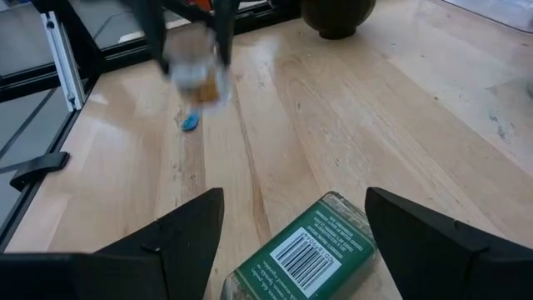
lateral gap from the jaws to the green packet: right 0.5 in
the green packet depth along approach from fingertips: 0.3 in
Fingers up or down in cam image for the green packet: down
